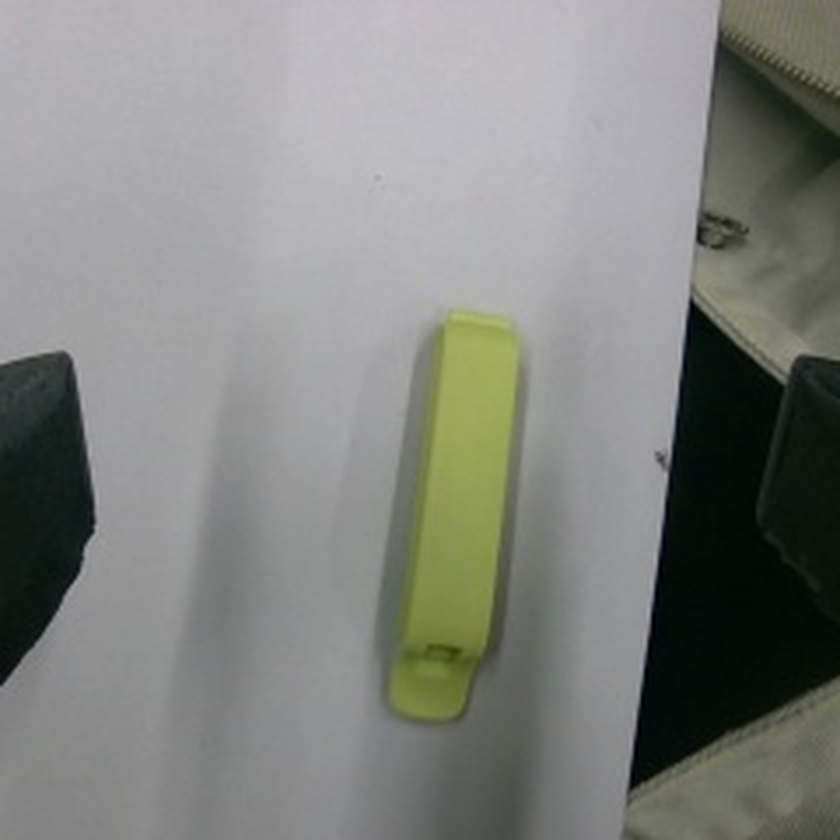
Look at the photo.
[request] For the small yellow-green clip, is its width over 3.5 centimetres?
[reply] no
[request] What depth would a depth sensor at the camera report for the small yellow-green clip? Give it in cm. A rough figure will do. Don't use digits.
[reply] twelve centimetres
